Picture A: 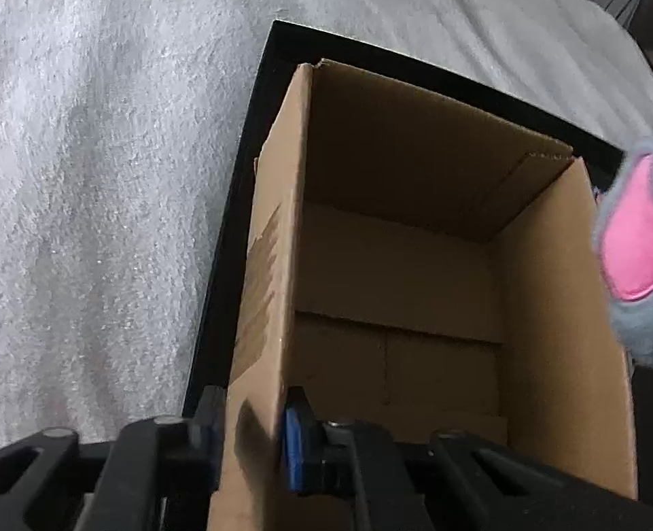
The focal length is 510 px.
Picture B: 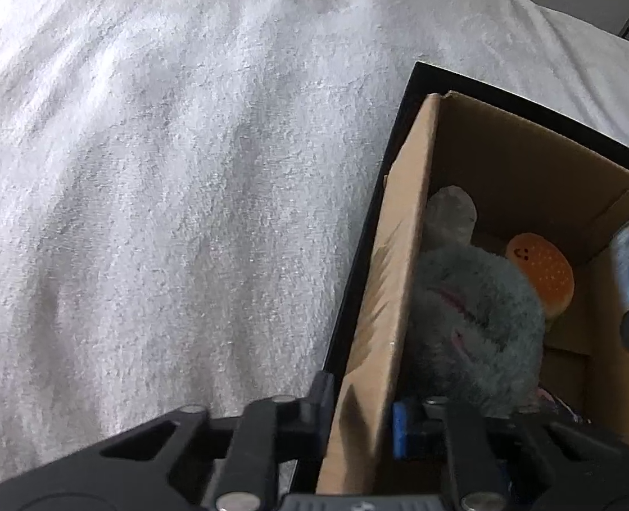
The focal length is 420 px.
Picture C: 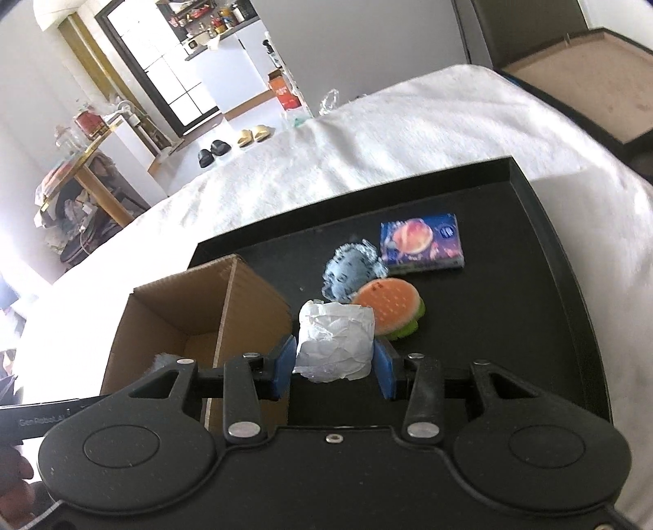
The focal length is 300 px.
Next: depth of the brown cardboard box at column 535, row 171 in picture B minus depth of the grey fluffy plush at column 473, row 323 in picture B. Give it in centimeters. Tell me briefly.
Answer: 3.2 cm behind.
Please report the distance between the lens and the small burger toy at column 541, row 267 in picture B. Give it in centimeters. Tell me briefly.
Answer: Looks like 19.2 cm.
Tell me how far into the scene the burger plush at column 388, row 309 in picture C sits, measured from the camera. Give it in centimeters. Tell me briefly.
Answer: 21.2 cm from the camera.
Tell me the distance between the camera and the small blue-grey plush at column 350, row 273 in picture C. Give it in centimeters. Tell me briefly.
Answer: I'd estimate 25.4 cm.
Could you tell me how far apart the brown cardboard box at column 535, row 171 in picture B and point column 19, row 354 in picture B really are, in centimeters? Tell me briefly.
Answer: Best guess: 29.6 cm.
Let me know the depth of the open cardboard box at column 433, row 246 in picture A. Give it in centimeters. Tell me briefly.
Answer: Looks like 25.4 cm.
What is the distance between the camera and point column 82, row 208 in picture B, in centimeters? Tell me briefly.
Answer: Maybe 24.2 cm.
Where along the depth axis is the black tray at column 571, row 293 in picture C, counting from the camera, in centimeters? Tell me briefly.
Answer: Close to 16.6 cm.
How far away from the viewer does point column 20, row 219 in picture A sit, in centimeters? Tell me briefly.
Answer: Roughly 21.6 cm.
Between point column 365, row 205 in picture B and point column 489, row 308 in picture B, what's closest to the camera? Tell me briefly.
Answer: Point column 489, row 308 in picture B, I think.
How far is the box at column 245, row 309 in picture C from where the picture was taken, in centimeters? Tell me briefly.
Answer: That's 19.5 cm.
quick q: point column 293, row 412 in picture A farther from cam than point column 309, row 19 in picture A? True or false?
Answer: False
